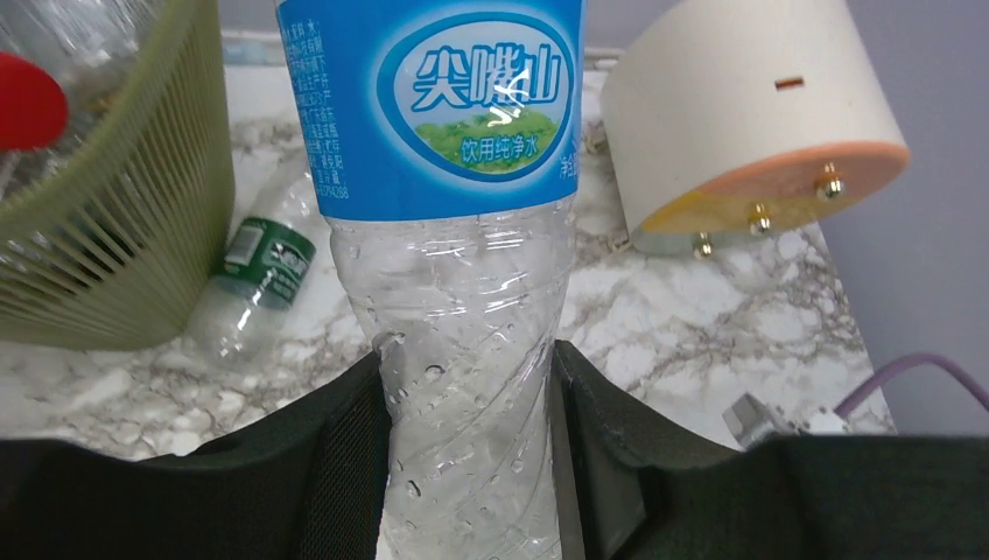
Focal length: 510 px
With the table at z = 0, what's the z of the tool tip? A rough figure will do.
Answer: 33 cm.
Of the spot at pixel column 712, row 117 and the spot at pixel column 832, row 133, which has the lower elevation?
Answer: The spot at pixel column 712, row 117.
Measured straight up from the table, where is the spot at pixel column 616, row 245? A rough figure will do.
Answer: 0 cm.
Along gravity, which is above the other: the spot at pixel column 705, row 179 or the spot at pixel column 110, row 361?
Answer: The spot at pixel column 705, row 179.
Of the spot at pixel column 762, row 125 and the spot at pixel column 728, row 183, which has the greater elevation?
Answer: The spot at pixel column 762, row 125.
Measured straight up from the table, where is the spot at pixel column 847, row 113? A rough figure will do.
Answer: 25 cm.
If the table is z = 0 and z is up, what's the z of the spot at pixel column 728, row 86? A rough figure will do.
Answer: 22 cm.
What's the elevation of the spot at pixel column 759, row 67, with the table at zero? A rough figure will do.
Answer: 23 cm.
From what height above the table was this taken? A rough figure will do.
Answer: 47 cm.
